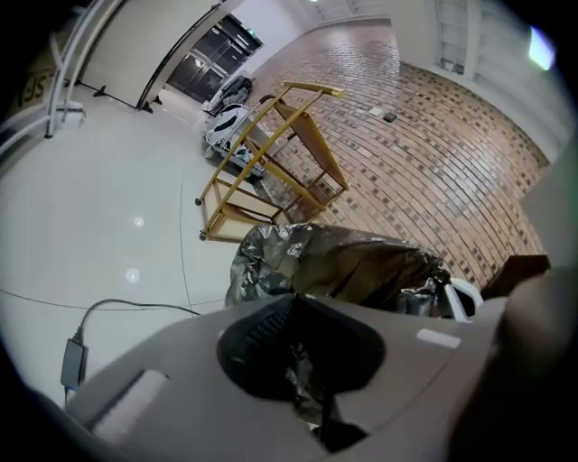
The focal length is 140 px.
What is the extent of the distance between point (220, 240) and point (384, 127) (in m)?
1.450

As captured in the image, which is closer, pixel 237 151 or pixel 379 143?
pixel 379 143

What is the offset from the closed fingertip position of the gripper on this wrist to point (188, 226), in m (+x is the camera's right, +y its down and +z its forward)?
(-0.502, -0.059, 0.445)

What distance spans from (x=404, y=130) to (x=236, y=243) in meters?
1.472

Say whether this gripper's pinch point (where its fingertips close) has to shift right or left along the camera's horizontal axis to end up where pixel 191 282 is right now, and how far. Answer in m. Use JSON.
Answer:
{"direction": "left", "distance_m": 0.377}

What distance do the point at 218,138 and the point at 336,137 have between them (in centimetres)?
104.0

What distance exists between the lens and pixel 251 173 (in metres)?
1.534

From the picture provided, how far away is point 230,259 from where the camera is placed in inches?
25.02

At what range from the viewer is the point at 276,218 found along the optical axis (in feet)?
3.918

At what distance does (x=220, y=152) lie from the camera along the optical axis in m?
1.031

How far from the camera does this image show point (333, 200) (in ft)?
3.274

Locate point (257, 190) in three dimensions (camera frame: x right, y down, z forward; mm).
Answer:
(-391, -421, 1477)

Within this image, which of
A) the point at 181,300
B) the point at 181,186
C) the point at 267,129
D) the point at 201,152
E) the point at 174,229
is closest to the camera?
the point at 181,300

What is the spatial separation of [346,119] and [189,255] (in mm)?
1579

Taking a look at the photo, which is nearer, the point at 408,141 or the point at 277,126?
the point at 408,141

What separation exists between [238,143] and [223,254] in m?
0.538

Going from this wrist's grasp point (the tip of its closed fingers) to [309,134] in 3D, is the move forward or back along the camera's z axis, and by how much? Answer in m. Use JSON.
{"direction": "forward", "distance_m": 0.414}

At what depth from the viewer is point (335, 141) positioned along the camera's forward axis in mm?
1075

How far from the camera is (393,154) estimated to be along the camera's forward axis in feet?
2.613

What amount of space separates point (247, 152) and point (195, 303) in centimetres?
133.7

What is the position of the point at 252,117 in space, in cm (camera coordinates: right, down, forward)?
(-35.1, -96.6, 97.4)

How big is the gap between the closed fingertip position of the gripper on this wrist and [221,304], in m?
0.497

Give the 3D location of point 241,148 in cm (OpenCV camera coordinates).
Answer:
(-49.4, -77.4, 116.6)

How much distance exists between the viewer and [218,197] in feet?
1.914

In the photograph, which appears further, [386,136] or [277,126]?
[277,126]

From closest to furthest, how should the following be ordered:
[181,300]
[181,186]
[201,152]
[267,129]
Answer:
[181,300] < [181,186] < [201,152] < [267,129]

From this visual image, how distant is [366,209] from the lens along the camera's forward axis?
0.868 m
